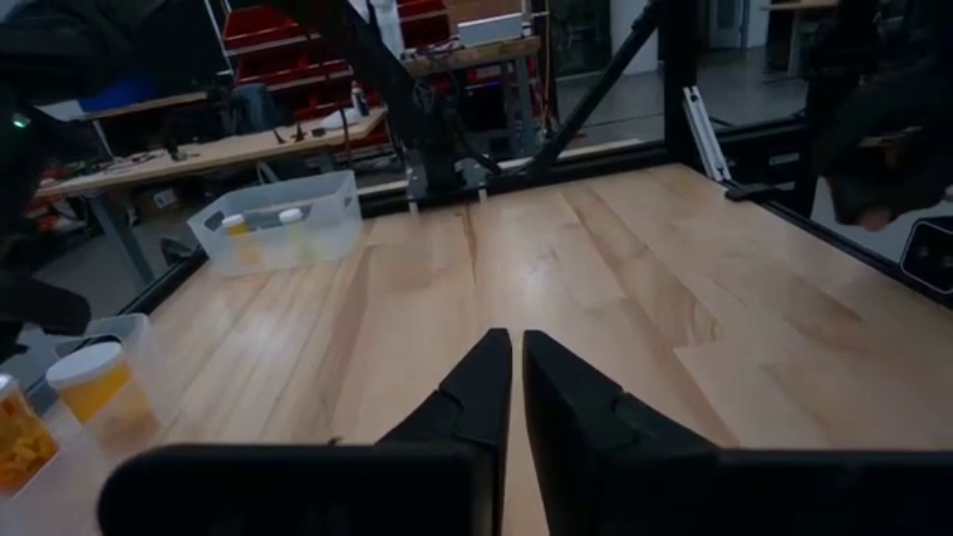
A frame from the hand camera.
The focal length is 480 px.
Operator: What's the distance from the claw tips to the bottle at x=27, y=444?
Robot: 0.416 m.
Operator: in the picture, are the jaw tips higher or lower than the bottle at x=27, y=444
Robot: Higher.
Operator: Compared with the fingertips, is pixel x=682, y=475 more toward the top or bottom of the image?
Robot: Bottom.
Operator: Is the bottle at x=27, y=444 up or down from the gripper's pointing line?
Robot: Down.
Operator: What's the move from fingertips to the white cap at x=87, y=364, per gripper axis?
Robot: 0.278 m left; 0.113 m down; 0.185 m forward.
